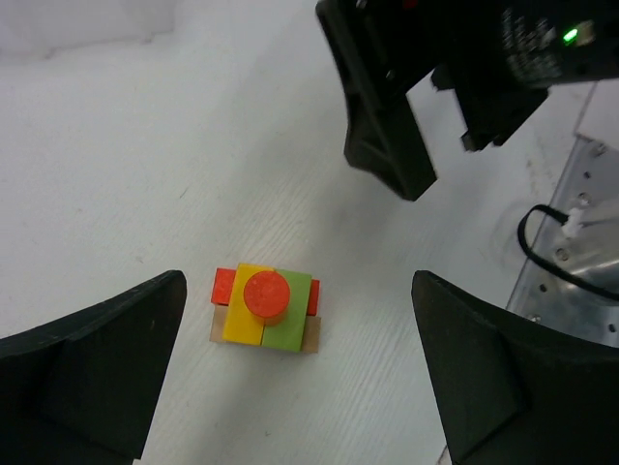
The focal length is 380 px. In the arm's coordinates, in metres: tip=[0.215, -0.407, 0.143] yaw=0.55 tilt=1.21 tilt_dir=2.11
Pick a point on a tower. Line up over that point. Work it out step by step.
Tower: pixel (266, 308)
Spot straight below the gripper: (293, 329)
Error right in the image ~ -0.016 m
Error up in the image ~ 0.007 m
Image right, in the arm's axes = (cos(yaw), sin(yaw)) = (cos(0.55), sin(0.55)) = (0.853, 0.523)
Image up, in the arm's axes = (-sin(yaw), cos(yaw)) = (-0.523, 0.853)
Move = error right * image right + error up * image up = -0.016 * (0.853, 0.523) + 0.007 * (-0.523, 0.853) = (-0.017, -0.002) m
Target = tip + move = (0.215, -0.407) + (-0.017, -0.002) = (0.198, -0.409) m
Length of the move = sqrt((-0.017)**2 + (-0.002)**2) = 0.017 m
Lined up before the move (within 0.02 m)? 0.017 < 0.02, so yes
